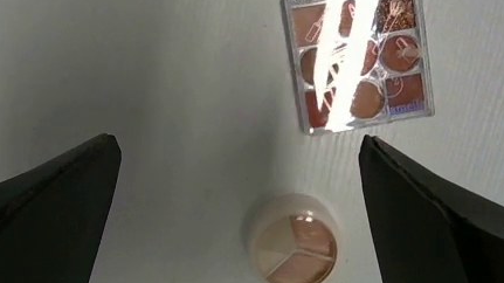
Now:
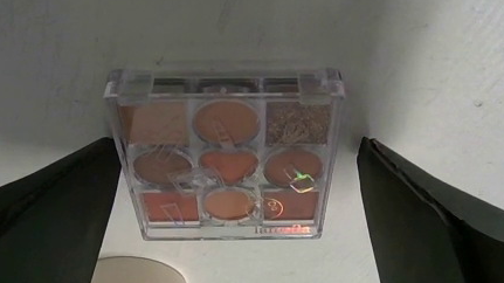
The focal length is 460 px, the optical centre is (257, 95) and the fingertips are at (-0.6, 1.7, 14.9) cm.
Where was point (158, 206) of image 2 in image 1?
[315, 108]
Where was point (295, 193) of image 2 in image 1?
[406, 76]
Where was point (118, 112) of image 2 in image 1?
[290, 17]
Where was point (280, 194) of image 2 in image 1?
[397, 77]
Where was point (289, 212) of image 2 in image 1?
[406, 93]
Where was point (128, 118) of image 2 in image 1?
[296, 20]
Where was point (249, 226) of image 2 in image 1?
[382, 118]
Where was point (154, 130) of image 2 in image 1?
[312, 29]
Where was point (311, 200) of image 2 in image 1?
[418, 82]
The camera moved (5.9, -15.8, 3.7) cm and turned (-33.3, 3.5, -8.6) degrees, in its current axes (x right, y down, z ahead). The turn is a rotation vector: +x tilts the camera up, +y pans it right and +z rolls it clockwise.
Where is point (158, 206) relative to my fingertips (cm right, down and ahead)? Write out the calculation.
Same point in image 1: (315, 108)
Lens distortion: small
Without the rotation = (315, 108) rotated by (33.3, -3.5, 8.6) degrees = (313, -178)
Disparity in y = -178 − 206 = -384 px
Pixels from centre = -178 − 95 = -273 px
Depth = (focal length × move down − pixels from centre × move ahead) ÷ disparity = (460 × (-15.8) − (-273) × 3.7) ÷ (-384) = (-7268 − (-1010.1)) ÷ (-384) = -6257.9 ÷ (-384) = 16.3 cm
Right of the camera = (x − centre x) × depth ÷ focal length = (158 − 257) × 16.3 ÷ 460 = -3.5 cm
Down from the camera = (y − centre y) × depth ÷ focal length = (206 − 95) × 16.3 ÷ 460 = 3.9 cm
From the fingertips = (right, down, depth) − fingertips = (-3.5, 3.9, 16.3) − (-0.6, 1.7, 14.9) = (-2.9, 2.2, 1.4) cm
Would closing now pinch that exact spot? no
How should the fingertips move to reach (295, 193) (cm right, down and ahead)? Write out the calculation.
Same point in image 1: (406, 76)
Lens distortion: small
Without the rotation = (406, 76) rotated by (33.3, -3.5, 8.6) degrees = (427, -202)
Disparity in y = -202 − 193 = -395 px
Pixels from centre = -202 − 95 = -297 px
Depth = (focal length × move down − pixels from centre × move ahead) ÷ disparity = (460 × (-15.8) − (-297) × 3.7) ÷ (-395) = (-7268 − (-1098.9)) ÷ (-395) = -6169.1 ÷ (-395) = 15.6 cm
Right of the camera = (x − centre x) × depth ÷ focal length = (295 − 257) × 15.6 ÷ 460 = 1.3 cm
Down from the camera = (y − centre y) × depth ÷ focal length = (193 − 95) × 15.6 ÷ 460 = 3.3 cm
From the fingertips = (right, down, depth) − fingertips = (1.3, 3.3, 15.6) − (-0.6, 1.7, 14.9) = (1.9, 1.6, 0.7) cm
Would closing now pinch that exact spot? maybe
